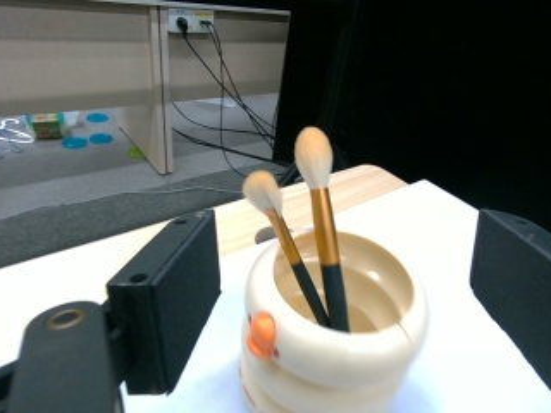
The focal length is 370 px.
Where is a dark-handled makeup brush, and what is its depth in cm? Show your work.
Position in the image: (312, 150)
Edge pixels: (310, 126), (329, 318)
Apparent span = √((329 − 310)² + (318 − 126)²) = 193 px
Physical span ≈ 10.9 cm
Distance = focal length × physical span ÷ apparent span = 370 × 10.9 ÷ 193 = 20.9 cm
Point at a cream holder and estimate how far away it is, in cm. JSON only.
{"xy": [315, 369], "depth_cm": 16.5}
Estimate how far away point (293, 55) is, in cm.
126.1
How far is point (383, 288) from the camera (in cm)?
22.2
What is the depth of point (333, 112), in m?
1.327
